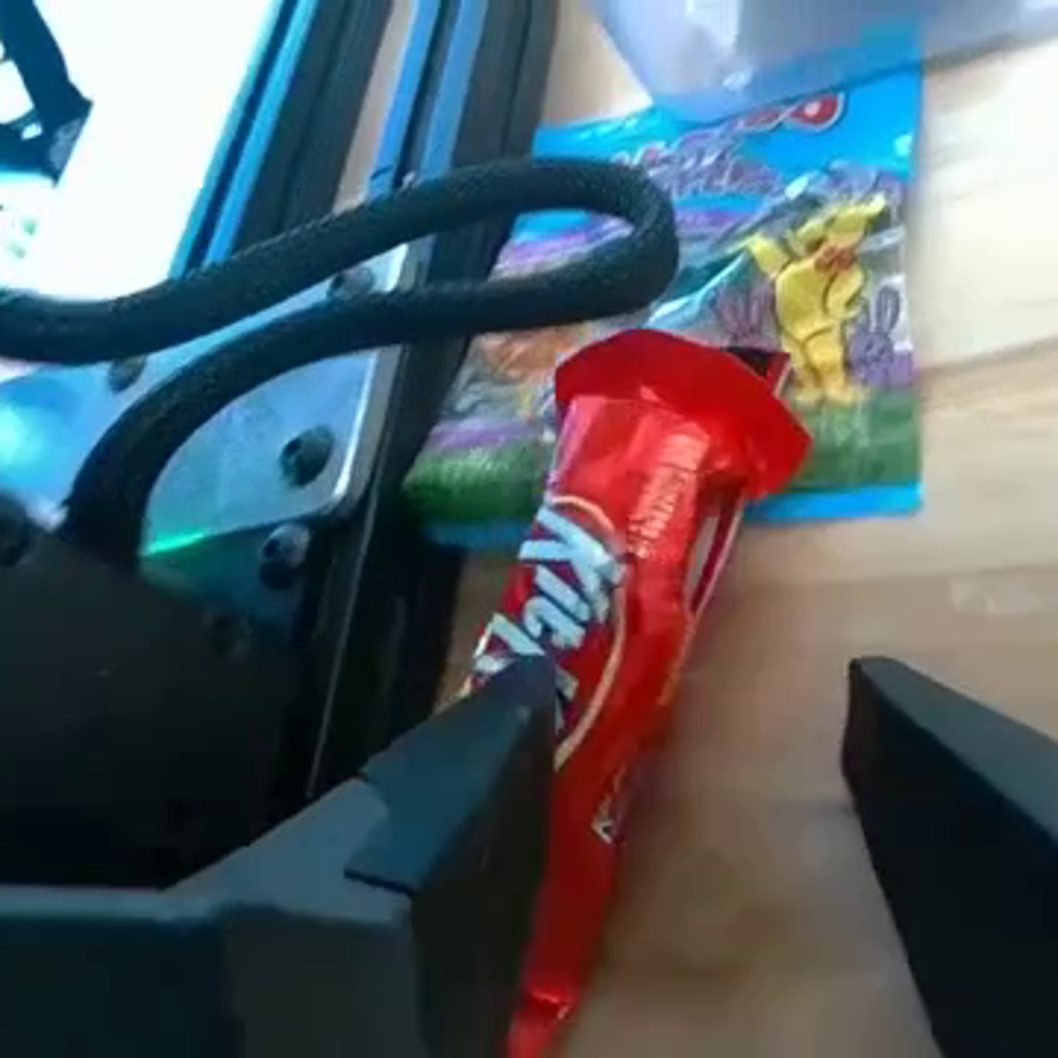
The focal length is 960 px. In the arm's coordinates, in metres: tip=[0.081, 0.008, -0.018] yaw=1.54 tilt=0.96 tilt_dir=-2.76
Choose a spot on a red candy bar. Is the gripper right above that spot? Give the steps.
Red candy bar: at (624, 636)
Where the gripper would land: (721, 703)
Offset right in the image ≈ -0.004 m
Offset up in the image ≈ 0.005 m
Image right, in the arm's axes = (cos(yaw), sin(yaw)) = (cos(1.54), sin(1.54)) = (0.031, 1.000)
Image up, in the arm's axes = (-sin(yaw), cos(yaw)) = (-1.000, 0.031)
Move = offset right × image right + offset up × image up = -0.004 × (0.031, 1.000) + 0.005 × (-1.000, 0.031) = (-0.005, -0.004) m
New position = tip + move = (0.081, 0.008) + (-0.005, -0.004) = (0.076, 0.004) m
Distance to move = √((-0.005)² + (-0.004)²) = 0.006 m
Lined up (within 0.02 m)? 0.006 < 0.02, so yes
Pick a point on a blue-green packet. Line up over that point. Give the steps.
Blue-green packet: at (818, 251)
Where the gripper would land: (721, 703)
Offset right in the image ≈ 0.018 m
Offset up in the image ≈ 0.061 m
Image right, in the arm's axes = (cos(yaw), sin(yaw)) = (cos(1.54), sin(1.54)) = (0.031, 1.000)
Image up, in the arm's axes = (-sin(yaw), cos(yaw)) = (-1.000, 0.031)
Move = offset right × image right + offset up × image up = 0.018 × (0.031, 1.000) + 0.061 × (-1.000, 0.031) = (-0.060, 0.020) m
New position = tip + move = (0.081, 0.008) + (-0.060, 0.020) = (0.021, 0.028) m
Distance to move = √((-0.060)² + 0.020²) = 0.063 m
Already lined up (within 0.02 m)? 0.063 ≥ 0.02, so no
